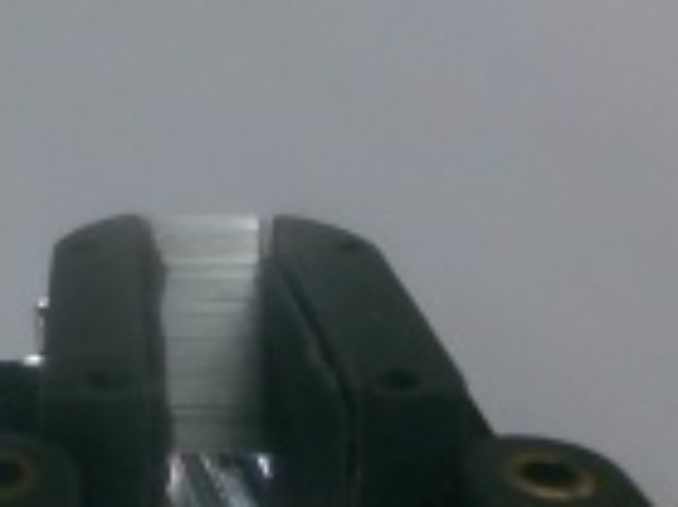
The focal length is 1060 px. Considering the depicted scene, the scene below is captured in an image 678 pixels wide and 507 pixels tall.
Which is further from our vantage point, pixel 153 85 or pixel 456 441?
pixel 153 85

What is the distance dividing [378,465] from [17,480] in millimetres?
25

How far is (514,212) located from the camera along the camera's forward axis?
8.11 inches

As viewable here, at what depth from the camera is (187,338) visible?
0.319 feet

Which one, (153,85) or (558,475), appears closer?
(558,475)

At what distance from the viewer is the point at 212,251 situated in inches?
4.11

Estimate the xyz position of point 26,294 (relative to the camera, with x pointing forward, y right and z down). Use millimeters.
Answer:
(177, -54, 7)

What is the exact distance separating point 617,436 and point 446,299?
35mm

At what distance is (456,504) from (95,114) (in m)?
0.144

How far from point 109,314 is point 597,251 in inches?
5.36

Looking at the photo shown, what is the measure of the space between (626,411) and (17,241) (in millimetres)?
107

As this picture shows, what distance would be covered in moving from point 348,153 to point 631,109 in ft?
0.191

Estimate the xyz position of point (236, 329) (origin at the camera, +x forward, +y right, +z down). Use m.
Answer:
(0.098, -0.010, 0.007)

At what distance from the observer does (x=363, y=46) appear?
0.220m

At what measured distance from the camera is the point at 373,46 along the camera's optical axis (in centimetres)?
22.0

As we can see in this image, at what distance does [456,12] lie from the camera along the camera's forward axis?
0.229 m

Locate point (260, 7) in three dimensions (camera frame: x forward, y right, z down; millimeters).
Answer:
(220, -17, -51)

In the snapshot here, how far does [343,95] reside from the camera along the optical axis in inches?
8.36

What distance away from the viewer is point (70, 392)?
74 mm

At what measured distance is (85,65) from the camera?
0.669 feet
